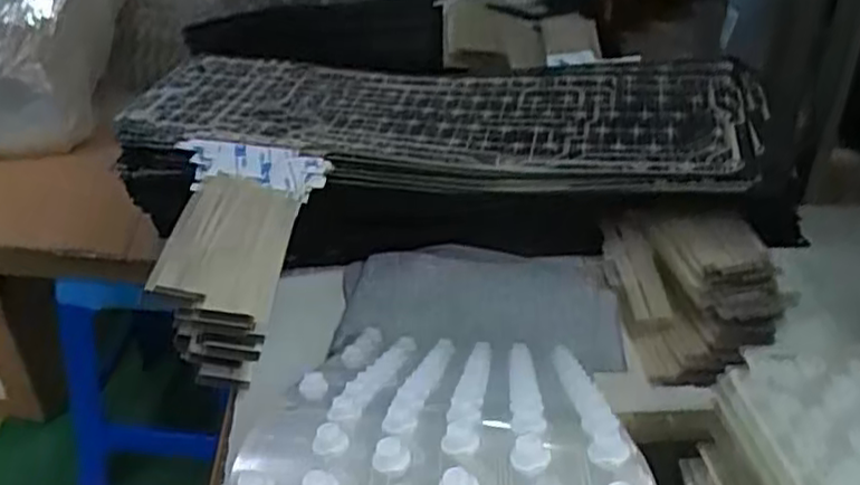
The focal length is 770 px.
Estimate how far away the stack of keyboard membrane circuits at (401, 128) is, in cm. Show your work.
Opposite edges: (114, 124), (765, 124)
Real size: about 39.1 cm
Size in the image = 765 - 114 = 651 px
Depth = focal length * real size / size in the image = 770 * 39.1 / 651 = 46.2 cm
